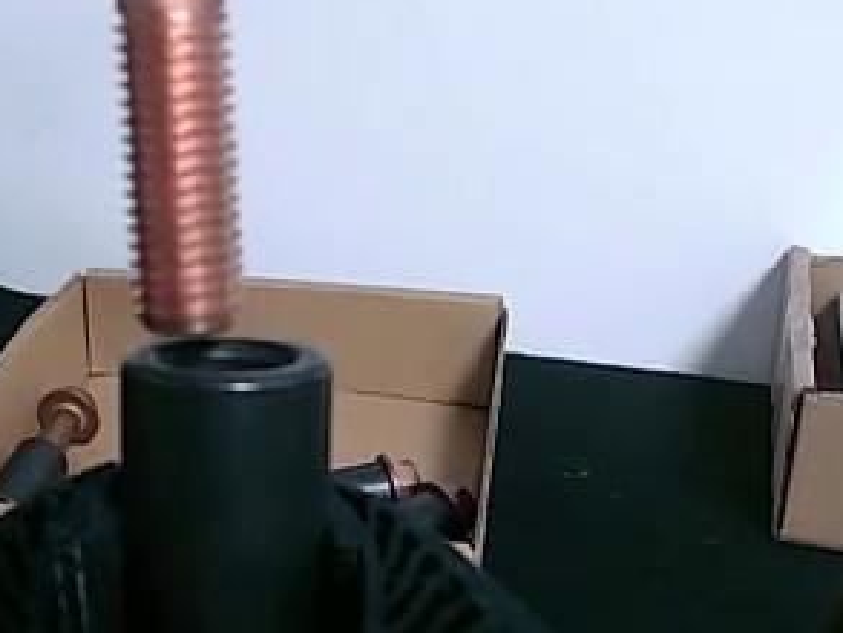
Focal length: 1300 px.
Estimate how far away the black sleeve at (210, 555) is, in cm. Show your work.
True size ~ 1.7 cm
Opposite edges: (125, 555), (320, 555)
Size in pixels = 320 - 125 = 195 px
Distance from the camera = focal length * true size / size in pixels = 1300 * 1.7 / 195 = 11.3 cm
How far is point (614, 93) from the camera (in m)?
0.45
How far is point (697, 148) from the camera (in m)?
0.45
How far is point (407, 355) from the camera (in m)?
0.45
